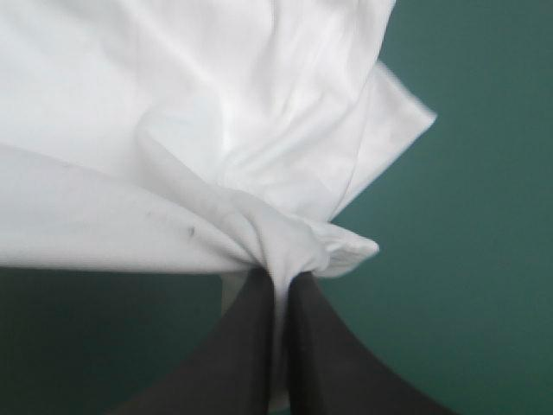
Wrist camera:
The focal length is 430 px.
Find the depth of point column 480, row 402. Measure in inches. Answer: 10.1 in
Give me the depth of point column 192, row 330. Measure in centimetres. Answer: 25.5 cm
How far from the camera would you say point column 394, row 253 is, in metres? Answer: 0.261 m
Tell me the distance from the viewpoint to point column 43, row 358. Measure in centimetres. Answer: 25.2 cm
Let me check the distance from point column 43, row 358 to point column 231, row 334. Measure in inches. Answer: 8.7 in
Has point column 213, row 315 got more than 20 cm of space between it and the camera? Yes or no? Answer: yes
